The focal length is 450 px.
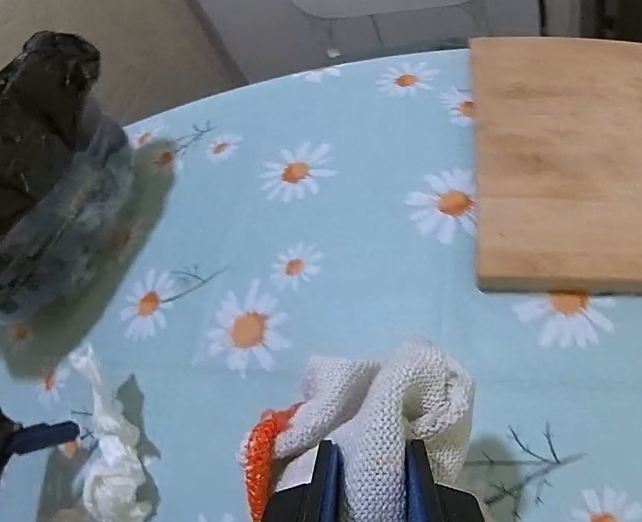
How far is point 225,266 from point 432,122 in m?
0.195

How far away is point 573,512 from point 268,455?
162 millimetres

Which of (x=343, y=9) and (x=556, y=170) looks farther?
(x=343, y=9)

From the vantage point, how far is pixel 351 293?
286 mm

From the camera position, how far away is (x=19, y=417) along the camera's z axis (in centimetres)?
35.5

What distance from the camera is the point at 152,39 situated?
2.831 ft

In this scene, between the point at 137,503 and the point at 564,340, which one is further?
the point at 137,503

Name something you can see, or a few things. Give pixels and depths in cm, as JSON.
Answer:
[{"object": "round table", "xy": [621, 384], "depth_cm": 19.7}, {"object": "white knitted glove", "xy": [385, 428], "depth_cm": 11.1}, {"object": "wooden cutting board", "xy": [621, 184], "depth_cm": 24.0}, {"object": "black bag", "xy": [2, 184], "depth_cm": 27.2}]

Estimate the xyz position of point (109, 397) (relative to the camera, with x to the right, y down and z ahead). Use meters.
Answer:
(-0.153, 0.090, 0.289)

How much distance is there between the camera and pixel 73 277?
363 millimetres

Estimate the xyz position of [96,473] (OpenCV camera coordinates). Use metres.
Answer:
(-0.150, 0.130, 0.246)

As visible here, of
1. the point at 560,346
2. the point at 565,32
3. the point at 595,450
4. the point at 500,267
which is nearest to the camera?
the point at 595,450

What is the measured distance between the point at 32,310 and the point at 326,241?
28.4 centimetres

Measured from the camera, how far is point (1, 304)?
12.93 inches

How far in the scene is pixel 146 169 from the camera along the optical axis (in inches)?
18.16

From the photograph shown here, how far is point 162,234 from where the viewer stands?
389mm

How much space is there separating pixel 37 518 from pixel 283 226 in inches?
12.81

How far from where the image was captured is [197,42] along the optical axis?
3.862 feet
